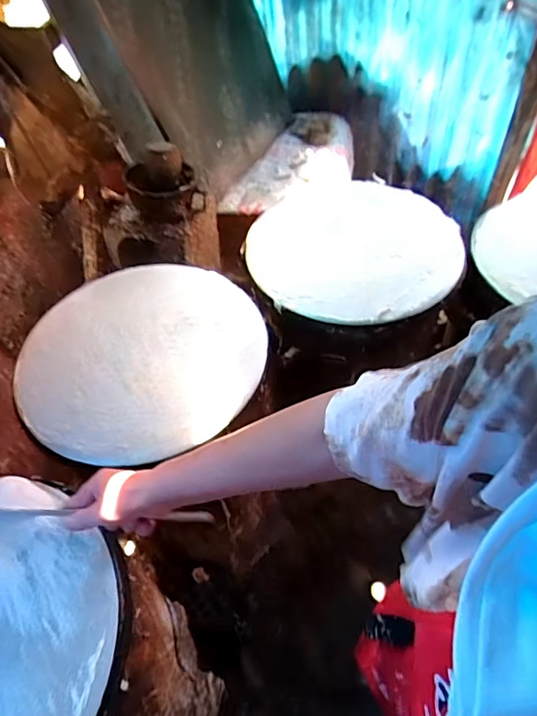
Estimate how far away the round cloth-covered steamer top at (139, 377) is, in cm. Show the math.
Edges: (15, 364), (266, 364)
Actual span ≈ 38.6 cm
Apparent span = 266 − 15 = 251 px
Focal length ≈ 470 px
Distance from the camera = focal length × actual span ÷ apparent span = 470 × 38.6 ÷ 251 = 72.3 cm
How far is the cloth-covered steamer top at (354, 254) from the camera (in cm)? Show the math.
Edges: (243, 254), (465, 254)
Actual span ≈ 40.5 cm
Apparent span = 465 − 243 = 222 px
Distance from the camera = focal length × actual span ÷ apparent span = 470 × 40.5 ÷ 222 = 85.7 cm
